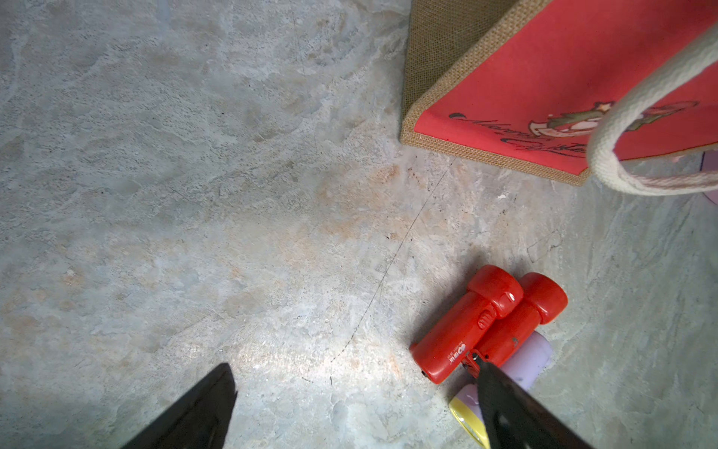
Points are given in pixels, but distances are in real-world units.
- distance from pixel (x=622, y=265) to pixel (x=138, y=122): 56.8 cm.
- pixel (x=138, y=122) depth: 20.6 cm.
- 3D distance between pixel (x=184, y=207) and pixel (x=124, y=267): 6.2 cm.
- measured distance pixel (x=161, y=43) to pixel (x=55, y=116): 9.6 cm.
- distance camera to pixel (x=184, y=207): 21.3 cm.
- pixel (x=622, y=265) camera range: 33.7 cm.
